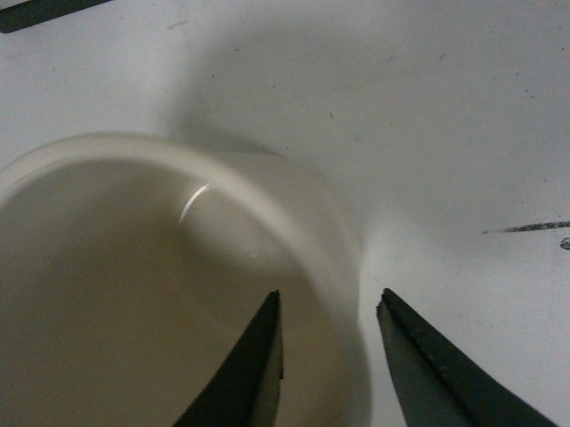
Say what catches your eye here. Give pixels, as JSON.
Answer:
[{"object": "cup", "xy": [161, 293]}]

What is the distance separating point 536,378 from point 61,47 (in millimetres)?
247

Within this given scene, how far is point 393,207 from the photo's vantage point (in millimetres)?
140

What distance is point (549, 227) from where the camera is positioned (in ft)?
0.42

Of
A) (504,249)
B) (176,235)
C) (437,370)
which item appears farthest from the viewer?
(176,235)

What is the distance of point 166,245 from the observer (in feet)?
0.49

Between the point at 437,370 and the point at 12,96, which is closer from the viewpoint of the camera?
the point at 437,370

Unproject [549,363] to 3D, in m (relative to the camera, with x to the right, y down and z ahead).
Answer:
(0.102, 0.056, 0.136)

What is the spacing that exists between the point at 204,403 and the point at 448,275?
0.11 meters

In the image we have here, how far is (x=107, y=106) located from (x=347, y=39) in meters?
0.11

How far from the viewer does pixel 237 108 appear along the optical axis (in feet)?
0.48

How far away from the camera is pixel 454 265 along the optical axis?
0.452 feet

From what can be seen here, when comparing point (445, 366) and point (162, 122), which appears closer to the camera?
point (445, 366)

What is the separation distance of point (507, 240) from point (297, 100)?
97mm

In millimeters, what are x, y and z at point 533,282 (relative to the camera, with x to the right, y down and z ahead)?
(94, 25, 133)

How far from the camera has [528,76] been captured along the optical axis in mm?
125

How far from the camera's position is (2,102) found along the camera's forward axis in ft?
0.56

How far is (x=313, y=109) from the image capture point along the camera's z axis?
14.1 centimetres
